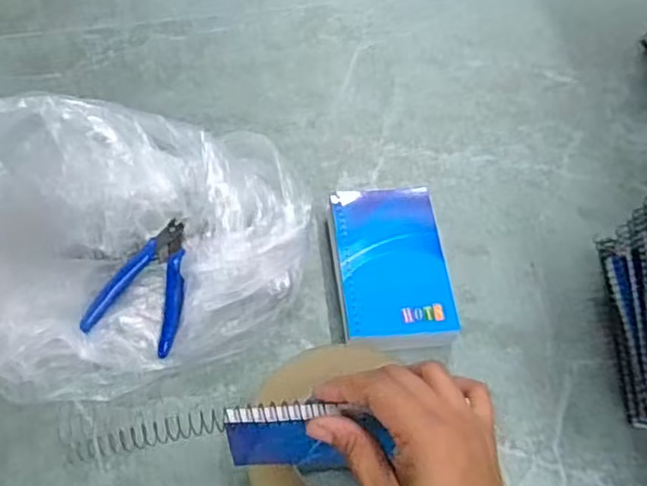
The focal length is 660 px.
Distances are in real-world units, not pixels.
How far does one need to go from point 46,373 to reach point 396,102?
15.80 inches

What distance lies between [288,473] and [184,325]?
0.136 metres

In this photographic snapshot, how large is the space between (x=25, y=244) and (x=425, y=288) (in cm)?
30.7

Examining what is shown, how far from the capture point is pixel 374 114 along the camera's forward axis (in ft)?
2.111

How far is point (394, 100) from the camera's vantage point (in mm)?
653

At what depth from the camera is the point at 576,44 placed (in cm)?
71.1

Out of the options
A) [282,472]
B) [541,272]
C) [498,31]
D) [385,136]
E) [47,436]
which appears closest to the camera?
[282,472]

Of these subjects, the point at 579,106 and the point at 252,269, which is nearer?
the point at 252,269

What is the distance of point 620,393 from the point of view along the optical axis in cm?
50.3

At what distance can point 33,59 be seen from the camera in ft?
2.206

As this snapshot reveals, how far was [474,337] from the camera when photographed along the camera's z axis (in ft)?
1.712

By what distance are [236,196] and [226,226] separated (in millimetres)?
27

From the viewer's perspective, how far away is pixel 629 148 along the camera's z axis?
63.4 cm

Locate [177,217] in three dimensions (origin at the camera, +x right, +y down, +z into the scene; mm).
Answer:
(-122, -21, 544)

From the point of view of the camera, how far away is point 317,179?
59.7 cm

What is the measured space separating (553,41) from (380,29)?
7.00 inches

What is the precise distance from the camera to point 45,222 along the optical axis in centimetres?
50.2

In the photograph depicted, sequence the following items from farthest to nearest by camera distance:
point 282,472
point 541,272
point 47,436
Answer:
point 541,272 > point 47,436 > point 282,472

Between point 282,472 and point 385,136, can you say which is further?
point 385,136

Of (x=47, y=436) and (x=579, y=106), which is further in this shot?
(x=579, y=106)

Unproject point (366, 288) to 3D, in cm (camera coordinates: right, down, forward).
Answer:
(3.2, 3.5, 50.9)

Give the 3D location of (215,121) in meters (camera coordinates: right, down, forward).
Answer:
(-0.104, -0.117, 0.634)

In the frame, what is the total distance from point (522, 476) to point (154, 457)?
25.7 cm
